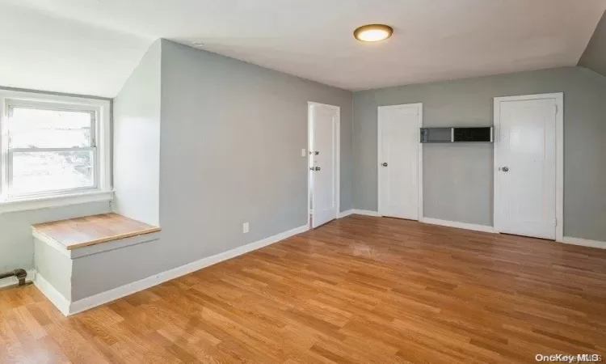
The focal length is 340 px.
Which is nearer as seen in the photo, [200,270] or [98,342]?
[98,342]

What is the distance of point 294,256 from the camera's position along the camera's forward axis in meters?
3.90

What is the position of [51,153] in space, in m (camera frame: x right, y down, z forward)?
(-2.60, -0.30, 3.46)

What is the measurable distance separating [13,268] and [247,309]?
7.58ft

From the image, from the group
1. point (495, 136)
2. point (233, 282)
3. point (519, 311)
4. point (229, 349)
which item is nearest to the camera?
point (229, 349)

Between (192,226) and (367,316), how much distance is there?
1.95m

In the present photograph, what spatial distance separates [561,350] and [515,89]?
3.74 metres

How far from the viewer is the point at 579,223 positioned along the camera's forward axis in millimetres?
4324

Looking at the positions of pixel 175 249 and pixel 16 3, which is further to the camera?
pixel 175 249

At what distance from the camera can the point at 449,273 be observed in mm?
3363

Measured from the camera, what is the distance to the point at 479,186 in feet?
16.5

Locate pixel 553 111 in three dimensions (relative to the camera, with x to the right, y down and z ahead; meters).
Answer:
(3.29, -0.93, 4.40)

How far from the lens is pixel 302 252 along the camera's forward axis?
4051 millimetres

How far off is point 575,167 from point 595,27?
6.81 feet

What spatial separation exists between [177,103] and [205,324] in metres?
2.05

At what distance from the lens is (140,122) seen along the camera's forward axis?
335 centimetres

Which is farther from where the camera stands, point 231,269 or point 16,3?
point 231,269

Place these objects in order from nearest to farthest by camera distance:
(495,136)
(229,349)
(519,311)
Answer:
(229,349)
(519,311)
(495,136)

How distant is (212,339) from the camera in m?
2.22

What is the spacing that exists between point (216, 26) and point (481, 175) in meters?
4.21

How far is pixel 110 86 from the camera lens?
355 cm

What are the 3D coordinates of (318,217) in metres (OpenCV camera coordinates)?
(0.25, 0.57, 5.31)

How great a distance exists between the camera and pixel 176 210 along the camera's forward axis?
330cm
